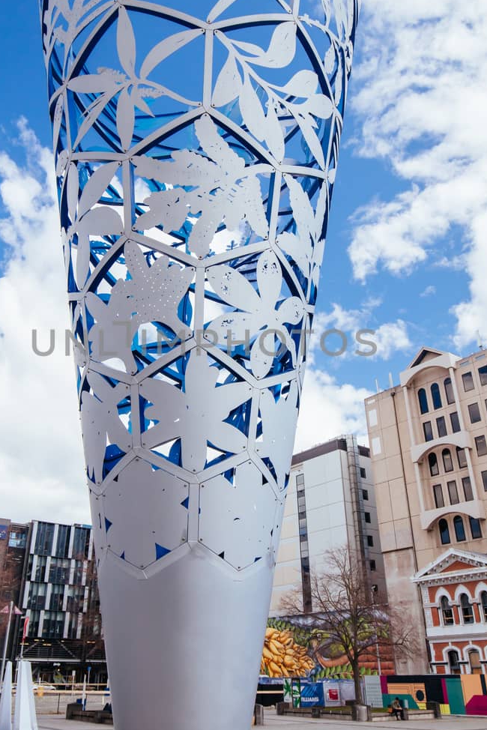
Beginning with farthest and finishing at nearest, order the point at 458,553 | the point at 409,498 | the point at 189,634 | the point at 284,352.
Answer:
the point at 409,498 → the point at 458,553 → the point at 284,352 → the point at 189,634

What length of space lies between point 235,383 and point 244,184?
1.93 metres

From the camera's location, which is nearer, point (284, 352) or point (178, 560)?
point (178, 560)

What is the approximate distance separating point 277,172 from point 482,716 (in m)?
34.6

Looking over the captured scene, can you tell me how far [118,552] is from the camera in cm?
618

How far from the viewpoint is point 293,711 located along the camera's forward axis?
111 feet

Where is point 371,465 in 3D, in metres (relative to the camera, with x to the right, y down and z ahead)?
(11.68, 9.10, 65.79)

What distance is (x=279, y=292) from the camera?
6.97 metres

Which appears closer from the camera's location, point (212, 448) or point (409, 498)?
point (212, 448)

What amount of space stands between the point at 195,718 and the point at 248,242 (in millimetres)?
4276

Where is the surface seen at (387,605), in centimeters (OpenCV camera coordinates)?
(1027, 1725, 5204)

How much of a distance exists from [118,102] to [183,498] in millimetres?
3871

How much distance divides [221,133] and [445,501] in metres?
54.0

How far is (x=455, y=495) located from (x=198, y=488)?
53359 mm

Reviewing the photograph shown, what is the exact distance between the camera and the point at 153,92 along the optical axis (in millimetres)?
6703

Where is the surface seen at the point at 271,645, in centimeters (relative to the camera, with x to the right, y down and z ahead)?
(202, 2101, 5393)

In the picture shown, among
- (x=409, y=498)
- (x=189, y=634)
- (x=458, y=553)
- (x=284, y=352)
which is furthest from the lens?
(x=409, y=498)

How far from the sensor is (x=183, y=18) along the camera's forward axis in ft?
22.3

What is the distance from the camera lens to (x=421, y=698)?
35.0 meters

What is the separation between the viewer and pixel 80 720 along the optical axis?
88.8ft

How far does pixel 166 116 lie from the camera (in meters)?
7.00

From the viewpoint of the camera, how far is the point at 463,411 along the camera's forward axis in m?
57.1
